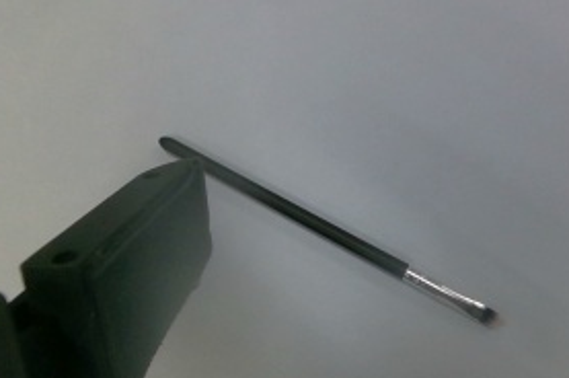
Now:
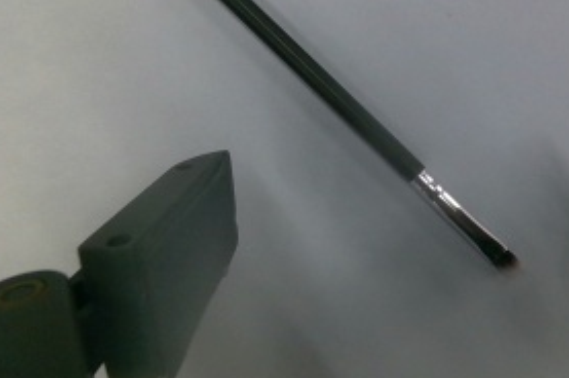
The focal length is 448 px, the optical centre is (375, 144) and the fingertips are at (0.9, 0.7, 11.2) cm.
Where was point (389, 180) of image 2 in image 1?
[379, 278]
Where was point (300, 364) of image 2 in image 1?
out of view
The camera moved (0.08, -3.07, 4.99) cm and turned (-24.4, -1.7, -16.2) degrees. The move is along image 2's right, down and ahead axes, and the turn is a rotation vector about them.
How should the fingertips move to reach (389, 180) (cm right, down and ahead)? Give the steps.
In image 1: (379, 278)
Lens distortion: small
With the camera's turn undone = (379, 278) rotated by (24.4, 1.7, 16.2) degrees = (382, 83)
Parallax in y = 83 - 180 = -97 px
Pixels from centre = 83 - 144 = -61 px
Depth = (focal length * move down - pixels from centre * move ahead) / parallax = (448 * (-3.07) - (-61) * 4.99) / (-97) = (-1375.36 - (-304.39)) / (-97) = -1070.97 / (-97) = 11.0 cm
Right of the camera = (x - centre x) * depth / focal length = (389 - 375) * 11.0 / 448 = 0.3 cm
Down from the camera = (y - centre y) * depth / focal length = (180 - 144) * 11.0 / 448 = 0.9 cm
From the fingertips = (right, down, depth) - fingertips = (0.3, 0.9, 11.0) - (0.9, 0.7, 11.2) = (-0.6, 0.2, -0.2) cm
Is that point where the fingertips would close? yes
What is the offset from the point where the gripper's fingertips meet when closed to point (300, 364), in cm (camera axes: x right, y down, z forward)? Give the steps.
In image 1: out of view, so can't triangulate
Depth by eye ~ 12.5 cm
Right of the camera = (x - centre x) * depth / focal length = (300 - 375) * 12.5 / 448 = -2.1 cm
Down from the camera = (y - centre y) * depth / focal length = (364 - 144) * 12.5 / 448 = 6.1 cm
From the fingertips = (right, down, depth) - fingertips = (-2.1, 6.1, 12.5) - (0.9, 0.7, 11.2) = (-3.0, 5.4, 1.3) cm
Is that point where the fingertips would close? no
